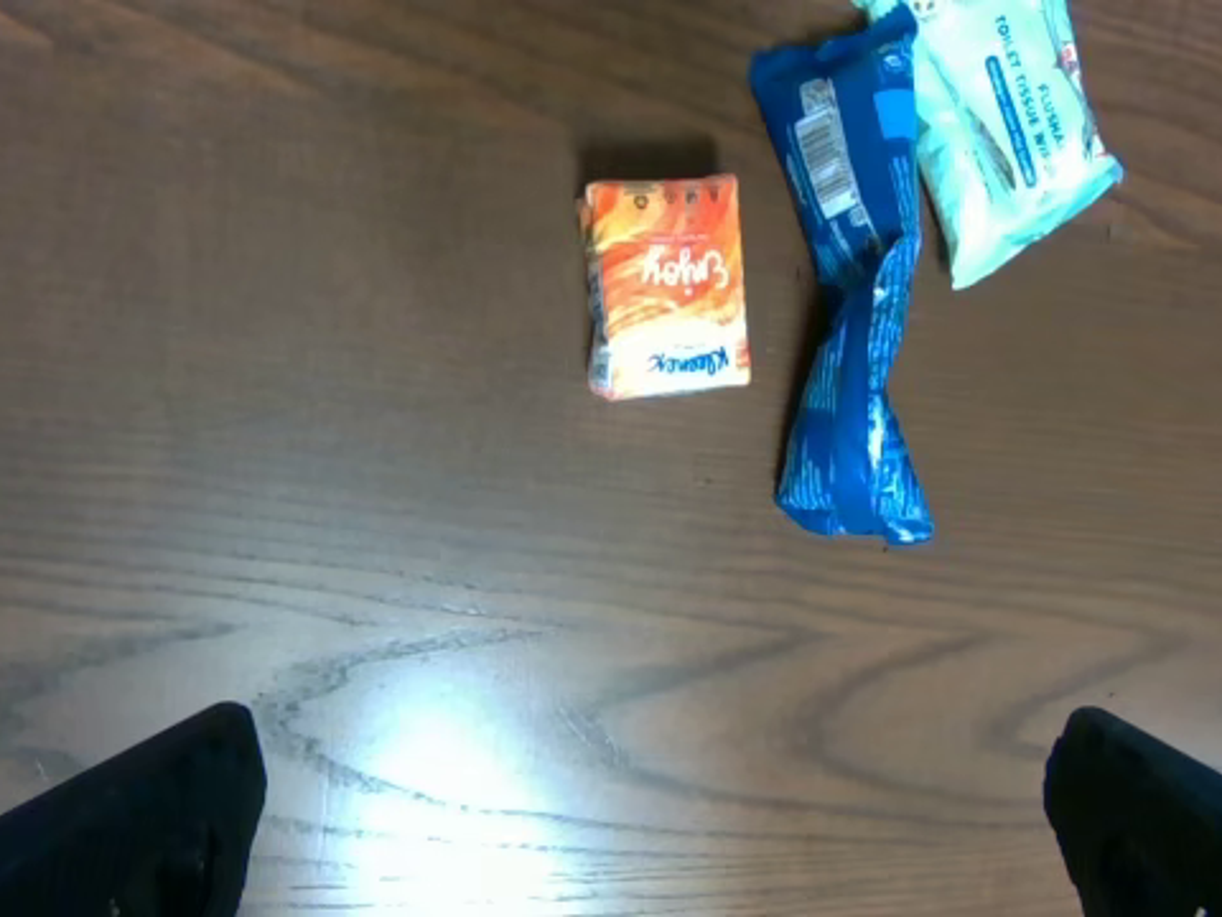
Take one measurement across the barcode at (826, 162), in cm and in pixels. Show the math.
Physical size ≈ 3.6 cm
Edges: (812, 112), (840, 213)
Size in the image = √((840 - 812)² + (213 - 112)²) = 105 px
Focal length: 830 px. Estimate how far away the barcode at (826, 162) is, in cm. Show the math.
Distance from the camera = focal length × physical size / size in the image = 830 × 3.6 / 105 = 28.5 cm
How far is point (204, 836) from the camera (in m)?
0.088
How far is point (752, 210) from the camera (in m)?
0.318
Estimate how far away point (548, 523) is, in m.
0.313
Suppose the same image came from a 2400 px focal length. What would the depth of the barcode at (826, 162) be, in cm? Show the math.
Distance from the camera = focal length × physical size / size in the image = 2400 × 3.6 / 105 = 82.3 cm
